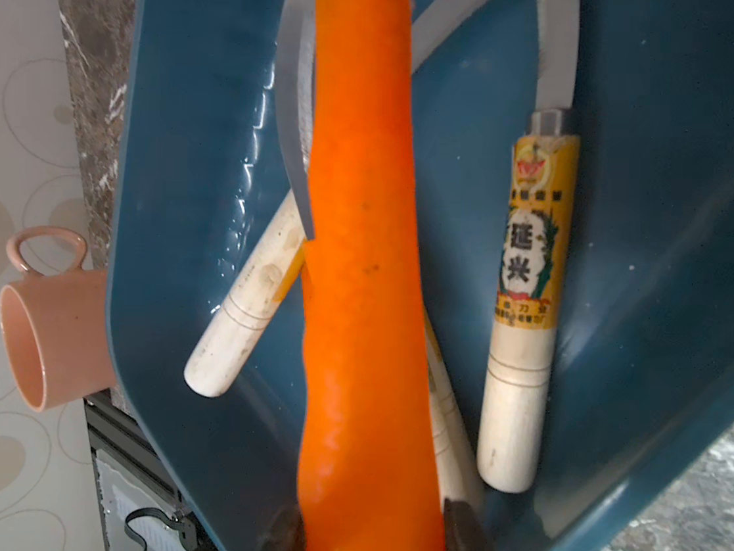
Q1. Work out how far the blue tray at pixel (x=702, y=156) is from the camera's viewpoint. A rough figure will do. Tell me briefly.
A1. Roughly 0.14 meters.

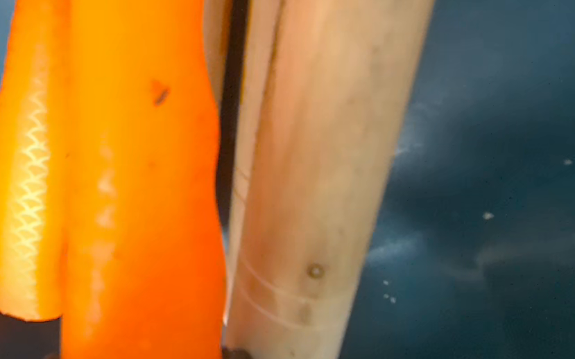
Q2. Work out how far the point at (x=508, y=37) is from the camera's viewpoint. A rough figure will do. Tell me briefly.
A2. Roughly 0.11 meters.

